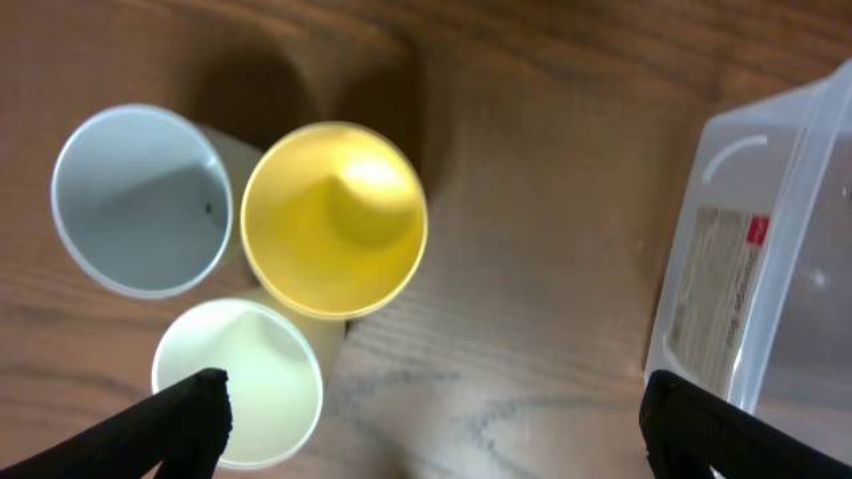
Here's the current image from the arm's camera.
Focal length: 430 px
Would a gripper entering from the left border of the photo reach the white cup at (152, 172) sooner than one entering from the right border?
yes
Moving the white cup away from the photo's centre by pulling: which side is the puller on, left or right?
left
